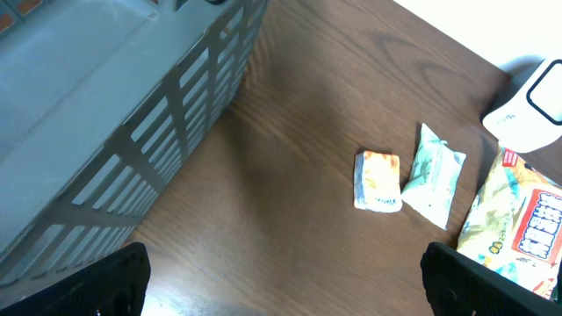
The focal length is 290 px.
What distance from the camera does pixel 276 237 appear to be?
1.121ft

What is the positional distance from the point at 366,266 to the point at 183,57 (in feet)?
1.118

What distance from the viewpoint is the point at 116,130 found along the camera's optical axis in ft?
0.268

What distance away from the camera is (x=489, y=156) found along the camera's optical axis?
447mm

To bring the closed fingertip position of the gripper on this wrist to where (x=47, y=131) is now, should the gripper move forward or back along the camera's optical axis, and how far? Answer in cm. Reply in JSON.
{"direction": "back", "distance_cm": 2.0}

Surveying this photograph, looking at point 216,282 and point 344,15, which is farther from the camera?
point 344,15

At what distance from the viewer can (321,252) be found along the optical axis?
34.9 cm

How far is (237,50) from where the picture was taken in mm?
214

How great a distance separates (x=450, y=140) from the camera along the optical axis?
44.0 centimetres

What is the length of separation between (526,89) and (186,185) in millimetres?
495

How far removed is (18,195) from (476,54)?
2.077 ft

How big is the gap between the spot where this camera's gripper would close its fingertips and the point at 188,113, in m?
0.131

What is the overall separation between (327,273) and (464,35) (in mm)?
467

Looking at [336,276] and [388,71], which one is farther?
[388,71]

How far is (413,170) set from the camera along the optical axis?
1.318 ft

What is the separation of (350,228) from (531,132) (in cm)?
31.7

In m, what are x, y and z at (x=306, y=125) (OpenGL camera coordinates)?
(0.033, 0.045, -0.392)

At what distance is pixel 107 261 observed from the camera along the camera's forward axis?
78 millimetres

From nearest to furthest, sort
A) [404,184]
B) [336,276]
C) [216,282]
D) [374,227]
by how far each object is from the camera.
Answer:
[216,282] → [336,276] → [374,227] → [404,184]

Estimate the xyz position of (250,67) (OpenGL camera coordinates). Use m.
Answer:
(-0.045, 0.128, -0.399)

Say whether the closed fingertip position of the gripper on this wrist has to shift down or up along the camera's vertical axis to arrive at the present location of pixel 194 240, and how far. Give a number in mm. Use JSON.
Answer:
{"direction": "down", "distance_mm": 58}

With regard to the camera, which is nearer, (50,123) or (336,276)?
(50,123)

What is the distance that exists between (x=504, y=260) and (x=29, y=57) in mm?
588

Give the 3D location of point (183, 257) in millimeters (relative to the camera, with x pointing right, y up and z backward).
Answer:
(-110, -109, -314)

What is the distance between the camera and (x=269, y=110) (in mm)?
387

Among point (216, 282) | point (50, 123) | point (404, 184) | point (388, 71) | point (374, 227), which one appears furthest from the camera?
point (388, 71)

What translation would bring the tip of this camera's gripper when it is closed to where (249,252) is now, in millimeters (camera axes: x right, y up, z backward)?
(-37, -75, -235)
